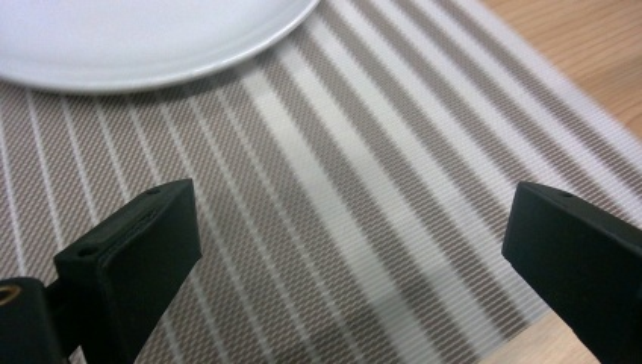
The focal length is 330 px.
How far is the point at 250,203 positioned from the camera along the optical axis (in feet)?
0.422

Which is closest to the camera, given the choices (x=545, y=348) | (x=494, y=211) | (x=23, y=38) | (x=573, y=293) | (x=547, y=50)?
(x=573, y=293)

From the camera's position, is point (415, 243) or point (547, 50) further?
point (547, 50)

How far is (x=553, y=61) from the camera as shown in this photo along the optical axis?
175mm

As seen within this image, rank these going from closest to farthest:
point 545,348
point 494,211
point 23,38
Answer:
1. point 545,348
2. point 494,211
3. point 23,38

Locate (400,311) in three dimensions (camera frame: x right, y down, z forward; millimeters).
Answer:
(28, 45, 113)

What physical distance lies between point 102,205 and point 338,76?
117mm

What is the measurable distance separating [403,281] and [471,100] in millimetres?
96

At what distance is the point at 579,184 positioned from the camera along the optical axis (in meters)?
0.141

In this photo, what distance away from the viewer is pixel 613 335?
62 millimetres

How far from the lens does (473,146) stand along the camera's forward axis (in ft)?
0.482

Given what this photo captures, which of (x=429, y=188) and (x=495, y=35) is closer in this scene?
(x=429, y=188)

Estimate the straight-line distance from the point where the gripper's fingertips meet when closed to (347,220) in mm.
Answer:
17

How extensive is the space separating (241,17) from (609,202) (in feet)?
0.633

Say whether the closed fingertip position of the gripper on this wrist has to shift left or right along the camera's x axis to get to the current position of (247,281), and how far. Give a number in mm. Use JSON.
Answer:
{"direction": "left", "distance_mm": 36}

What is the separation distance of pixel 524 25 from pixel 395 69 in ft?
0.293

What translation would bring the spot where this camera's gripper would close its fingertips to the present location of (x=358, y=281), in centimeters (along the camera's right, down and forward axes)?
(0.3, 2.9, 0.5)

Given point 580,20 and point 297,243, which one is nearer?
point 297,243

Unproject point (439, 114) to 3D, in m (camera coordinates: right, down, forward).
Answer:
(0.057, -0.032, 0.154)

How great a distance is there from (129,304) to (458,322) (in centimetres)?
10.1

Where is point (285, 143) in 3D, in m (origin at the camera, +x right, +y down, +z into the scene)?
(-0.015, -0.017, 0.143)

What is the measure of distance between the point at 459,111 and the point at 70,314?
158mm

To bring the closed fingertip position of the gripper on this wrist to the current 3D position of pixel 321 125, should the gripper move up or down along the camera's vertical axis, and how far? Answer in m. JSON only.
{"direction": "up", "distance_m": 0.032}

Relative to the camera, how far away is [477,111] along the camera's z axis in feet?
0.512

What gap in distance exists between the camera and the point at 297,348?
0.349 ft

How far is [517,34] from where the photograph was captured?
18.4cm

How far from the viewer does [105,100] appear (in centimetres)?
14.8
